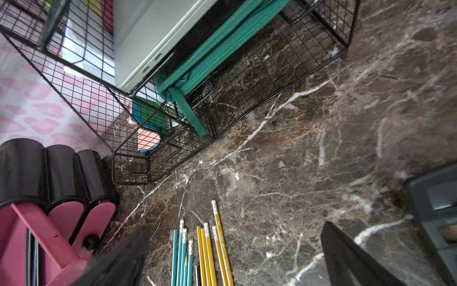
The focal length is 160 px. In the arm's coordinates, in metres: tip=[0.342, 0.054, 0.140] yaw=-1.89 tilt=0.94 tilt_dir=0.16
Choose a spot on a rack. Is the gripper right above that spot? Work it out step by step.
Rack: pixel (307, 37)
Spot straight below the gripper: (285, 219)
Error right in the image ≈ 0.058 m
Error up in the image ≈ 0.231 m
Image right, in the arm's axes = (cos(yaw), sin(yaw)) = (cos(-1.89), sin(-1.89)) = (-0.314, -0.949)
Image up, in the arm's axes = (-sin(yaw), cos(yaw)) = (0.949, -0.314)
Move = error right × image right + error up × image up = 0.058 × (-0.314, -0.949) + 0.231 × (0.949, -0.314) = (0.201, -0.128) m
New position = tip + move = (0.342, 0.054) + (0.201, -0.128) = (0.543, -0.074) m
Distance to move = √(0.201² + (-0.128)²) = 0.238 m
Lined up (within 0.02 m)? 0.238 ≥ 0.02, so no
